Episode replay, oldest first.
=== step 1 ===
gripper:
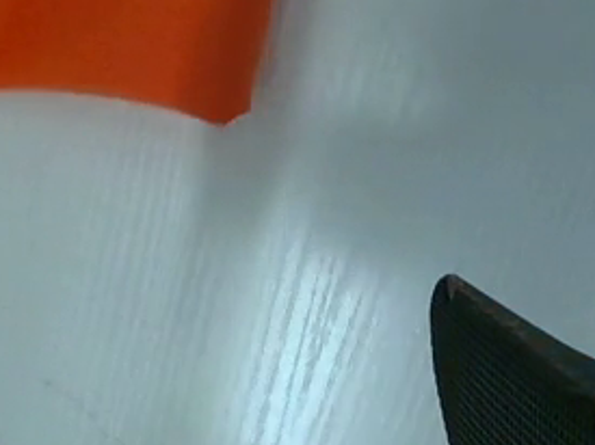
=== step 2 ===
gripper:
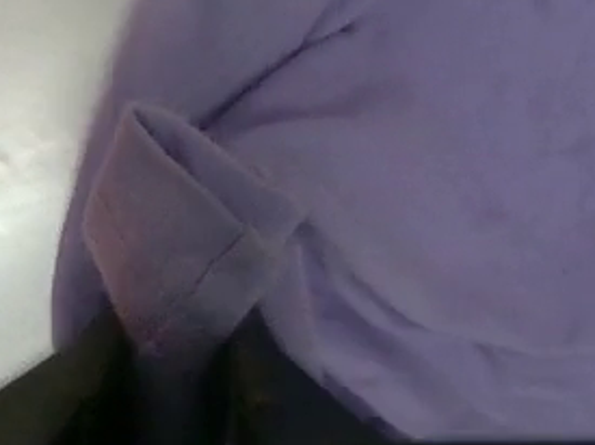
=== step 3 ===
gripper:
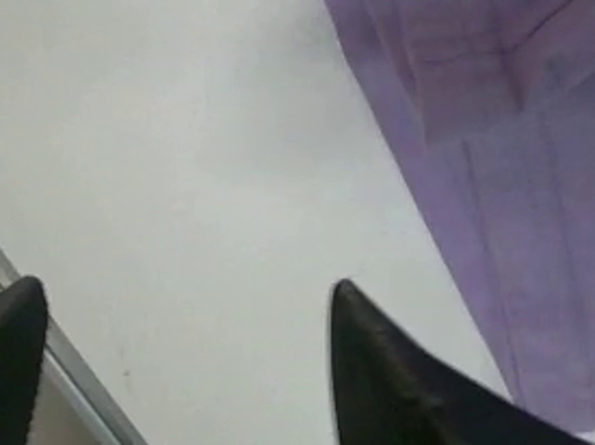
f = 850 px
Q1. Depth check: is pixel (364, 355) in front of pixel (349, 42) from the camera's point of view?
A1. Yes.

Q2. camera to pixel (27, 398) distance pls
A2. Approximately 13 centimeters.

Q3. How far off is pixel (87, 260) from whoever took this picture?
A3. It's roughly 29 centimeters from the lens.

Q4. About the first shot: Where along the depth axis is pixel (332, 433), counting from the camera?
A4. Depth: 29 centimeters.

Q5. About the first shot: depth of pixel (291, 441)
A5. About 29 centimeters.

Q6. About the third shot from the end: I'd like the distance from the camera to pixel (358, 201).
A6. About 27 centimeters.

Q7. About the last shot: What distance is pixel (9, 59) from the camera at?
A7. Pixel (9, 59) sits about 25 centimeters away.

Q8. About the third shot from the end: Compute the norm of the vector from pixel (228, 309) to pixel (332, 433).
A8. Around 5 centimeters, point to point.

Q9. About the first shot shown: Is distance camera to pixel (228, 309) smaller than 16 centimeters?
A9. No.

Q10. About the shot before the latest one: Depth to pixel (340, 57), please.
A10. It's 31 centimeters away.

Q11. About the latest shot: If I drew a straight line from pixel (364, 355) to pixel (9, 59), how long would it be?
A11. They're about 19 centimeters apart.

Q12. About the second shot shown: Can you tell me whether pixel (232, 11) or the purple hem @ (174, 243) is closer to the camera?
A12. Looks like the purple hem @ (174, 243).

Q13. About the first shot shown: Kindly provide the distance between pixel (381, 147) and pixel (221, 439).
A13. I'd say 11 centimeters.

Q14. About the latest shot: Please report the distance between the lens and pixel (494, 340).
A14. Looks like 26 centimeters.

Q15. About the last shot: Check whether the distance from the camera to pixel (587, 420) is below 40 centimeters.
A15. Yes.

